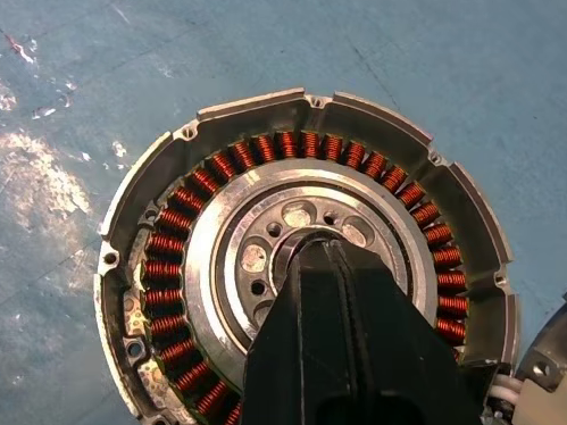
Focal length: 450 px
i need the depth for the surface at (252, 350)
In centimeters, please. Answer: Approximately 6.8 cm.
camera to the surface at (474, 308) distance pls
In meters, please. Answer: The camera is 0.121 m from the surface at (474, 308).
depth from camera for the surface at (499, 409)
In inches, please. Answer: Looks like 4.0 in.
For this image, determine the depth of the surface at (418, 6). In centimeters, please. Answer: Somewhere near 19.8 cm.
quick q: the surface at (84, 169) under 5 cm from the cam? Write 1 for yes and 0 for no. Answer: 0
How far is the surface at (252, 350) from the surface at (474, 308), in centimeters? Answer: Approximately 7.8 cm.
